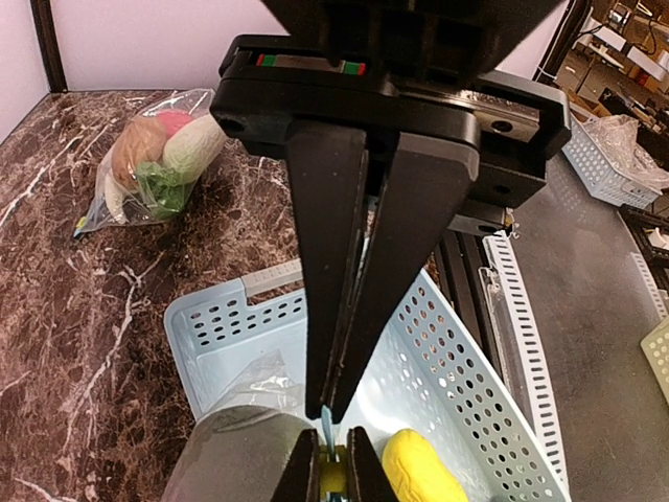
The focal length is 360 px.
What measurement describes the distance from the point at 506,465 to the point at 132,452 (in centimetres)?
31.7

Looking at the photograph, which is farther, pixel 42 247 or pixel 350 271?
pixel 42 247

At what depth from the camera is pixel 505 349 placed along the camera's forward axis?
35.3 cm

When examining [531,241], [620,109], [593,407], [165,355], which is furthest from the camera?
[620,109]

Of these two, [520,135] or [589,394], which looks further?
[589,394]

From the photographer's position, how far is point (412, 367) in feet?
1.066

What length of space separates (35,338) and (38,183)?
246 mm

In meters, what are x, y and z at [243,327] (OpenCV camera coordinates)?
(-0.071, 0.065, 0.299)

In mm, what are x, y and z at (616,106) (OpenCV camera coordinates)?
(2789, -1403, 2450)

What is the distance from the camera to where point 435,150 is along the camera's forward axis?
7.7 cm

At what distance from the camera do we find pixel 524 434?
221mm

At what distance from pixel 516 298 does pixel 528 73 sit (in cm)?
49.3

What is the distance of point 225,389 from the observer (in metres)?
0.287

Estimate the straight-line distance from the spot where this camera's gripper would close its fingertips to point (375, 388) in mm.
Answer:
230

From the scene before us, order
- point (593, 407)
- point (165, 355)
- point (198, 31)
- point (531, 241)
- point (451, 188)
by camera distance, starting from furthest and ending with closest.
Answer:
1. point (198, 31)
2. point (531, 241)
3. point (593, 407)
4. point (165, 355)
5. point (451, 188)

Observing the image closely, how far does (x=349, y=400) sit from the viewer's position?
0.298ft

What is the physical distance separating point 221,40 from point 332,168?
0.632 metres

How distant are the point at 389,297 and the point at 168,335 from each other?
193 mm

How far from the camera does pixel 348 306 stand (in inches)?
3.46

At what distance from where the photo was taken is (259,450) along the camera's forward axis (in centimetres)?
11.0

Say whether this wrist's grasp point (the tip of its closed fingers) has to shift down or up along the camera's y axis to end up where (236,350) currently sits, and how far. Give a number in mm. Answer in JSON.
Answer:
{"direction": "down", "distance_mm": 35}

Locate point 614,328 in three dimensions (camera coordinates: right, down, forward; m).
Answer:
(0.421, 0.111, 0.397)

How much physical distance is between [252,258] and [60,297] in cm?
21.8

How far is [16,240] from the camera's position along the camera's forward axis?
0.330 metres

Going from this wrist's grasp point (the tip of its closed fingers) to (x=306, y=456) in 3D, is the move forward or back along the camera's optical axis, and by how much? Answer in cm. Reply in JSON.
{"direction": "back", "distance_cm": 1.7}

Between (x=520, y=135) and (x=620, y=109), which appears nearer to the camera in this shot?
(x=520, y=135)

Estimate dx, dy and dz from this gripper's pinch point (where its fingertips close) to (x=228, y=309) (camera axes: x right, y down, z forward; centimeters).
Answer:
(-7.8, -1.0, 17.7)
